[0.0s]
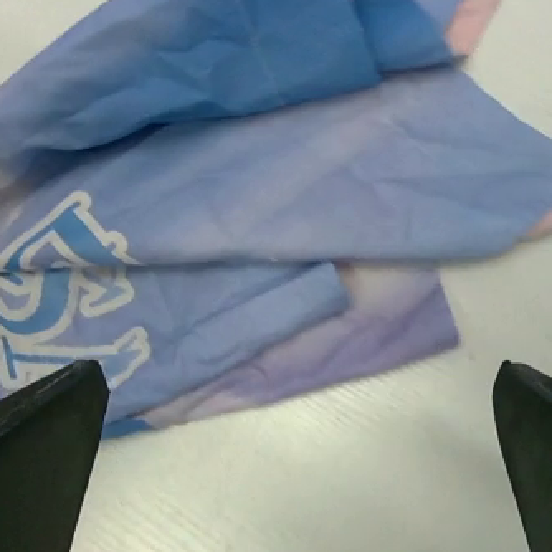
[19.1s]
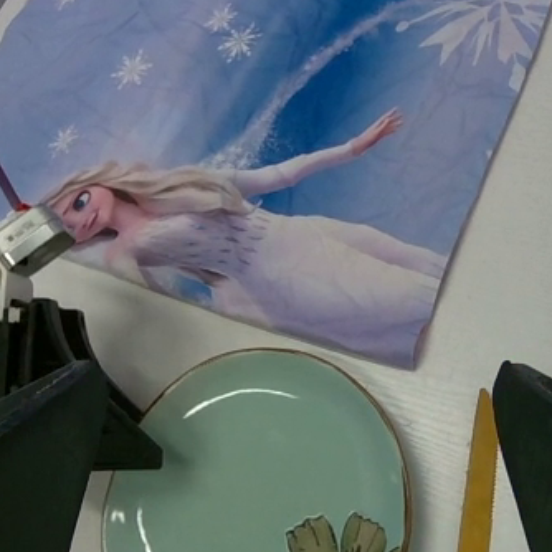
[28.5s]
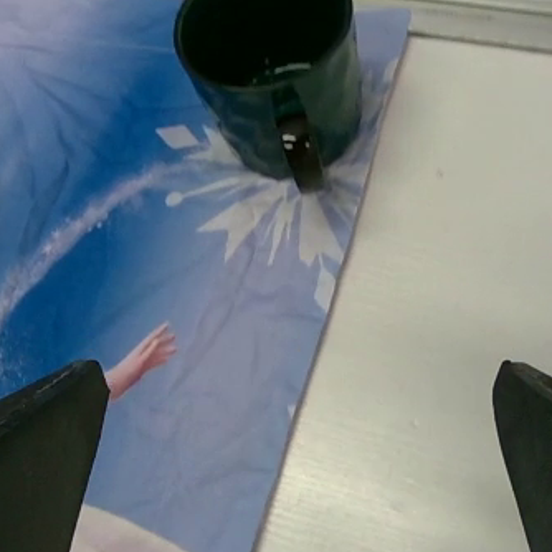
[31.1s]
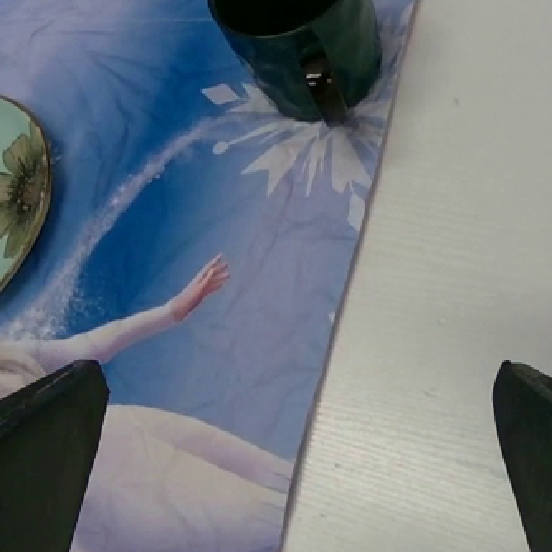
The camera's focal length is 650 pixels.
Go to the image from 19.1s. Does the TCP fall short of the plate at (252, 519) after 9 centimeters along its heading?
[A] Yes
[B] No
B
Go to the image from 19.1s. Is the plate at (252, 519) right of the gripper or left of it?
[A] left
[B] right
A
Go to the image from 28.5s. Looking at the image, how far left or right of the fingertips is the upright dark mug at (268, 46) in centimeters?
left: 1.7 centimeters
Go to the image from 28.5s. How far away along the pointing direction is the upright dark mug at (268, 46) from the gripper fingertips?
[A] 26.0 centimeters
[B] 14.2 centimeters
A
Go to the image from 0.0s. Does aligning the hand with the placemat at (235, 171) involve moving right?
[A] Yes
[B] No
B
